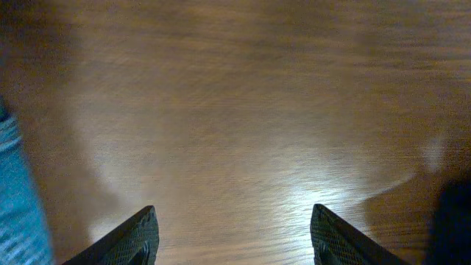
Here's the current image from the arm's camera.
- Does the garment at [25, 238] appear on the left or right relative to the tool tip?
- Left.
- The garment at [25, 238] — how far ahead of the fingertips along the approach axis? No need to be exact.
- ~3 cm.
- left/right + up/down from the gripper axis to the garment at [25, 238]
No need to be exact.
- Left by 13 cm, down by 5 cm.
